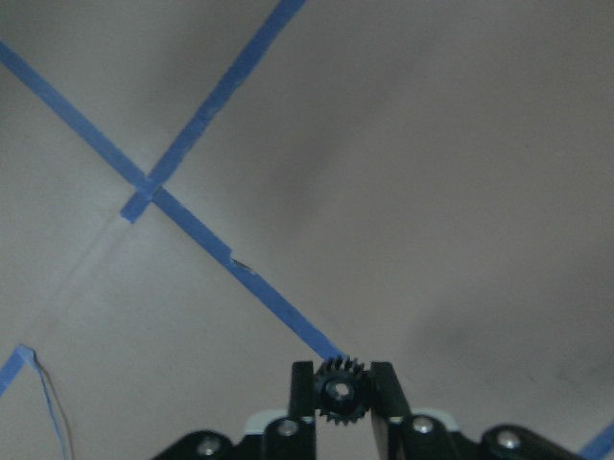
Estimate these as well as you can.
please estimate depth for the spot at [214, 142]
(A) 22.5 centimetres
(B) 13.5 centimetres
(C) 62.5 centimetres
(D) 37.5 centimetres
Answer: (A)
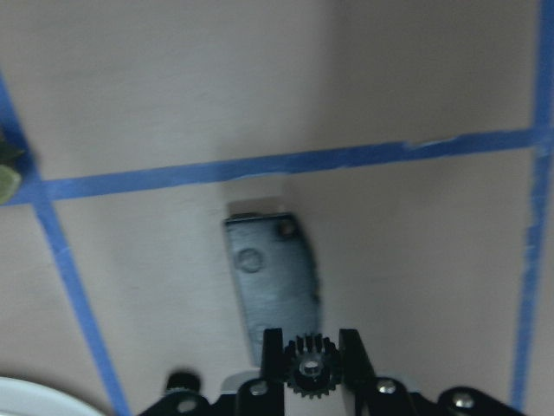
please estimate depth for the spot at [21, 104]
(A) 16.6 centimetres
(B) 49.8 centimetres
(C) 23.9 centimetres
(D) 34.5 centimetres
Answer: (A)
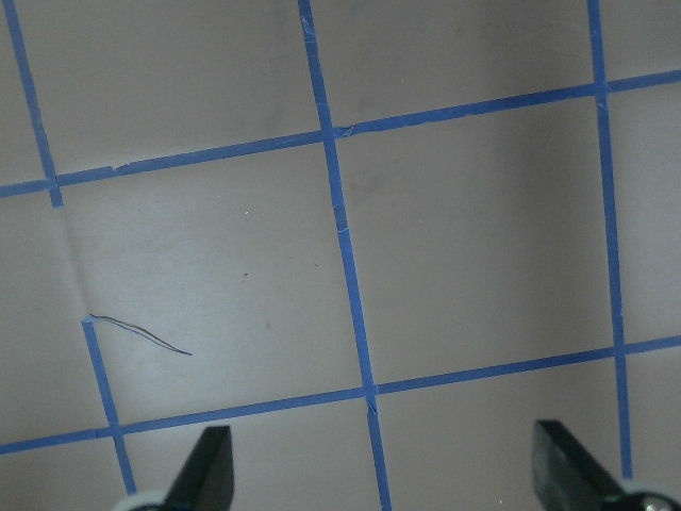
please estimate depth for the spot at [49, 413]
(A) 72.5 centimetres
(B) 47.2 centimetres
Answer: (B)
